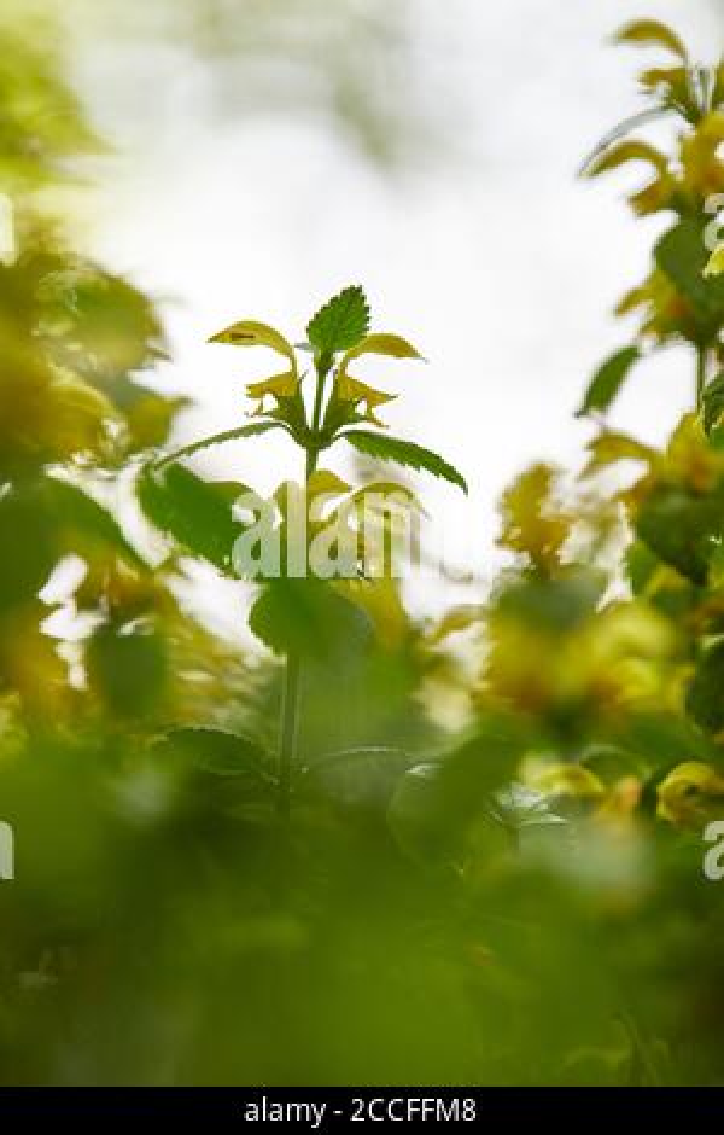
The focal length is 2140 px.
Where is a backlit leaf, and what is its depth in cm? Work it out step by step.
Location: (404, 455)
Endpoints: (346, 433), (464, 479)
Span in pixels = √((464 − 346)² + (479 − 433)²) = 127 px
Actual span ≈ 3.5 cm
Depth = focal length × actual span / span in pixels = 2140 × 3.5 / 127 = 59.0 cm
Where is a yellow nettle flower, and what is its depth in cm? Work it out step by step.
Location: (264, 341)
Endpoints: (240, 322), (288, 397)
Span in pixels = √((288 − 240)² + (397 − 322)²) = 89 px
Actual span ≈ 2.6 cm
Depth = focal length × actual span / span in pixels = 2140 × 2.6 / 89 = 62.5 cm
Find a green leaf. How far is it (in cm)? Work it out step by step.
Location: (220, 440)
Endpoints: (155, 464), (283, 423)
Span in pixels = √((283 − 155)² + (464 − 423)²) = 134 px
Actual span ≈ 3.8 cm
Depth = focal length × actual span / span in pixels = 2140 × 3.8 / 134 = 60.7 cm
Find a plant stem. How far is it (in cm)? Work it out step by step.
Location: (288, 732)
Endpoints: (285, 819), (295, 655)
Span in pixels = √((295 − 285)² + (819 − 655)²) = 164 px
Actual span ≈ 4.8 cm
Depth = focal length × actual span / span in pixels = 2140 × 4.8 / 164 = 62.6 cm
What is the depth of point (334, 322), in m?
0.598
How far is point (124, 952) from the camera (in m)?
0.469
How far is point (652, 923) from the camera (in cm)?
70.4
